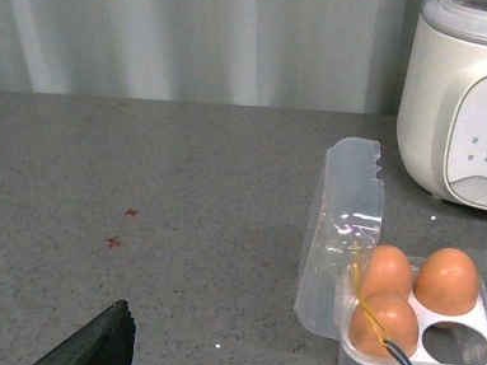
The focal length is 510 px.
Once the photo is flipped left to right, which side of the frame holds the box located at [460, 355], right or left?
Left
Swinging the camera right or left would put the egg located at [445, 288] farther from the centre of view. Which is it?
Left
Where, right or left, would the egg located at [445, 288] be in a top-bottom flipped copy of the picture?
Right
